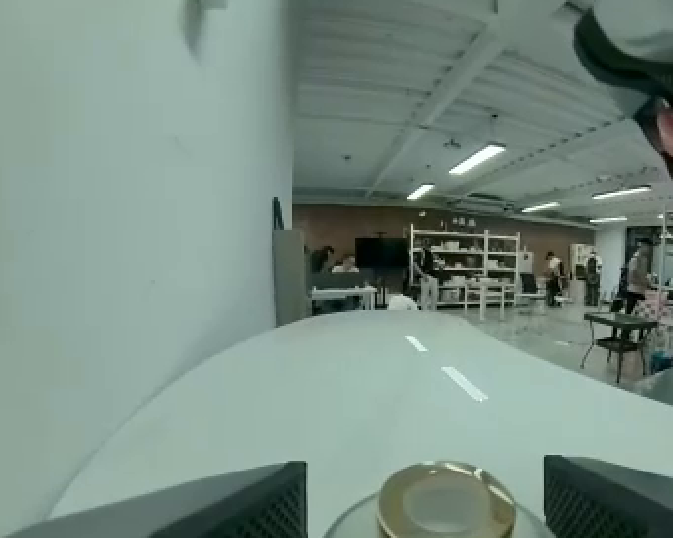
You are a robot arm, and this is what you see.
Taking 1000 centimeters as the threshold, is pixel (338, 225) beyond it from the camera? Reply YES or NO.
NO
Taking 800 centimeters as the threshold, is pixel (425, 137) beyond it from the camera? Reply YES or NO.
NO
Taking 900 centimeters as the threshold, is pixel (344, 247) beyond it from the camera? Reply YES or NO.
NO
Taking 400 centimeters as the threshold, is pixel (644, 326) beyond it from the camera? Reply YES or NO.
NO
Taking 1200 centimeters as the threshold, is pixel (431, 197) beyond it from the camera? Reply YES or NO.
NO
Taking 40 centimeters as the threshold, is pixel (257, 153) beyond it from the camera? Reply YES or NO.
YES
